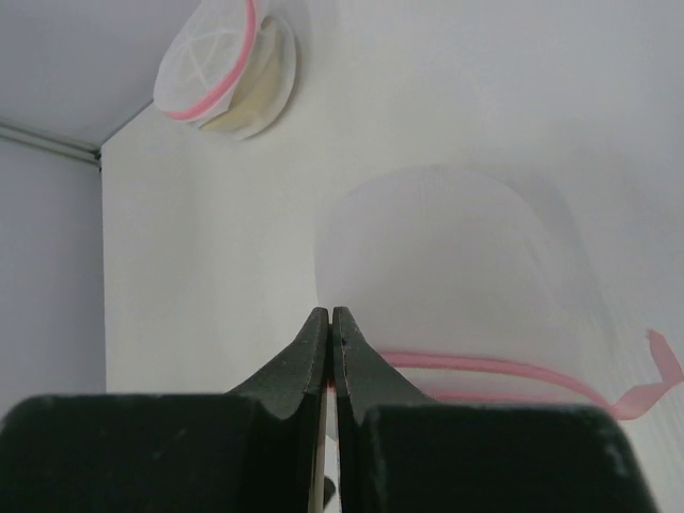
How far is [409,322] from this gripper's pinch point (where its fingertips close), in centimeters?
22.3

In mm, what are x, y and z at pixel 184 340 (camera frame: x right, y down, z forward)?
(-210, 107, 557)

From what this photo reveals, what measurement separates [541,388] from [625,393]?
0.173ft

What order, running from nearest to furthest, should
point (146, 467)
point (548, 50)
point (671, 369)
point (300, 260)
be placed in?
point (146, 467), point (671, 369), point (548, 50), point (300, 260)

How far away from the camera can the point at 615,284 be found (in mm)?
283

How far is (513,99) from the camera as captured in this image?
13.33 inches

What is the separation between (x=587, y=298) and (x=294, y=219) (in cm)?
29.3

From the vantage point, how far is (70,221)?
2.510ft

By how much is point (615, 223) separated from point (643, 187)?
1.15 inches

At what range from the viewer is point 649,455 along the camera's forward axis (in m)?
0.26

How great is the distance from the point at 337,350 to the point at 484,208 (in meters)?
0.28

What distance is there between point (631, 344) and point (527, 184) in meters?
0.13

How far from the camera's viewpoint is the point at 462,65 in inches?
14.53

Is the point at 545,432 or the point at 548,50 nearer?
the point at 545,432

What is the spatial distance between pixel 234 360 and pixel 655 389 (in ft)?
1.32

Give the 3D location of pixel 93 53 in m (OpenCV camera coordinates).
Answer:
(-0.364, -0.302, 0.606)

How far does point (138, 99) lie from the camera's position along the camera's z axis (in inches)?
27.93

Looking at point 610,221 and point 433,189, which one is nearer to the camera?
point 610,221

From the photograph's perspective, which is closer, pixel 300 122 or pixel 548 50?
pixel 548 50

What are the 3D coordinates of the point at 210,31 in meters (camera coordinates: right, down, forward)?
(-0.137, -0.238, 0.432)

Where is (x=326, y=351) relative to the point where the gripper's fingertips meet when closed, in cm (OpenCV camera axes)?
(0.0, 0.3, -4.3)

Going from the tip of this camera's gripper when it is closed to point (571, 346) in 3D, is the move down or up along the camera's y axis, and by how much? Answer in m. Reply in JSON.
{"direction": "down", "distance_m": 0.042}

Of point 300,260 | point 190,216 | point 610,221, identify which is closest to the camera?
point 610,221

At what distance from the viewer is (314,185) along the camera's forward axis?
0.45 m

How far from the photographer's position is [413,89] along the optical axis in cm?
39.6

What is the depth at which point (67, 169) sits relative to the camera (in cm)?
78.9

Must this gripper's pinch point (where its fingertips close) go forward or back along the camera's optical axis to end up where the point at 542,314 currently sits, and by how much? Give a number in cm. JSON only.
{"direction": "forward", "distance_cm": 16.5}
